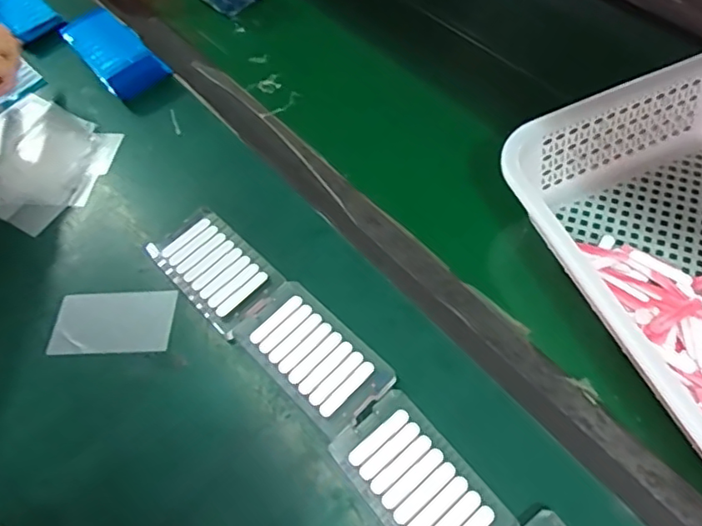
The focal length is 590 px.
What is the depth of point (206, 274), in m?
0.508
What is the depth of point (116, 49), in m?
0.662
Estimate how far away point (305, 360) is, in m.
0.458
